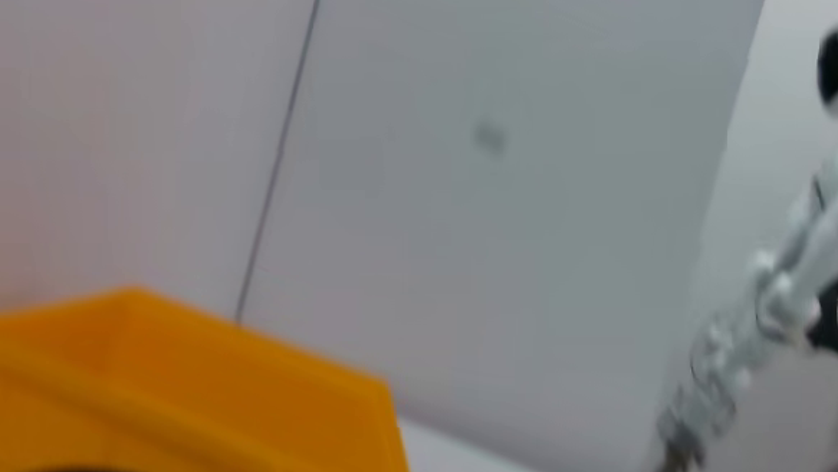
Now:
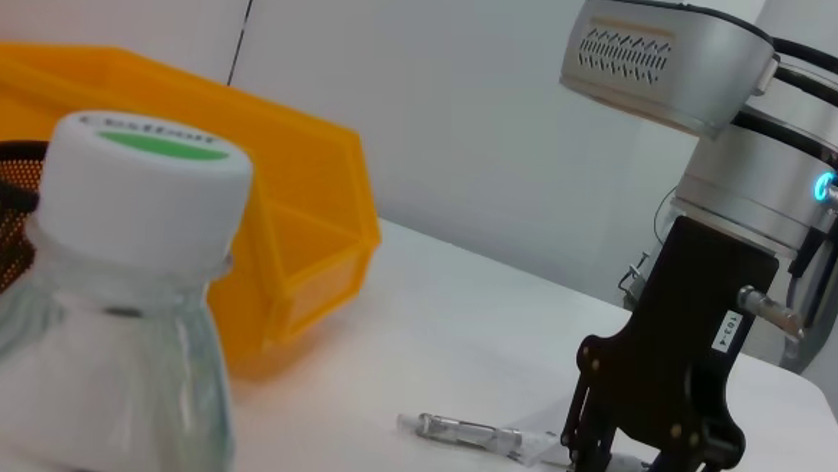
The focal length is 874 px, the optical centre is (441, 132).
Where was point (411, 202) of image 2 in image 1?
[441, 392]
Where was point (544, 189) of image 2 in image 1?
[581, 377]
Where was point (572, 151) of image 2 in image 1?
[609, 337]
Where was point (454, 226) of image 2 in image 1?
[488, 419]
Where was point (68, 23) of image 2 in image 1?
[84, 250]
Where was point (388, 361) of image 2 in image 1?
out of view
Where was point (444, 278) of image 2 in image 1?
out of view
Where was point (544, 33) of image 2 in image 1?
[572, 213]
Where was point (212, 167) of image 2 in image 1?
out of view
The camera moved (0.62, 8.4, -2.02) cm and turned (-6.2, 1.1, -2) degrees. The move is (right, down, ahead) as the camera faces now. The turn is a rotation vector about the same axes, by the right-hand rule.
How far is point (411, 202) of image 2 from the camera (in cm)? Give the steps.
Same point in image 1: (441, 392)
Lens distortion: small
Corrected for the turn = (441, 392) rotated by (6.2, -1.1, 2) degrees = (417, 292)
Shift in y = 292 - 202 = 90 px
Pixels from centre = 292 - 132 = 160 px
Depth = (focal length * move down - pixels from centre * move ahead) / shift = (874 * 8.4 - 160 * (-2.02)) / 90 = (7341.6 - (-323.2)) / 90 = 7664.8 / 90 = 85.2 cm
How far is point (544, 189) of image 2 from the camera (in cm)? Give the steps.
Same point in image 1: (581, 377)
Lens distortion: small
Corrected for the turn = (581, 377) rotated by (6.2, -1.1, 2) degrees = (554, 281)
Shift in y = 281 - 189 = 92 px
Pixels from centre = 281 - 132 = 149 px
Depth = (focal length * move down - pixels from centre * move ahead) / shift = (874 * 8.4 - 149 * (-2.02)) / 92 = (7341.6 - (-300.98)) / 92 = 7642.58 / 92 = 83.1 cm
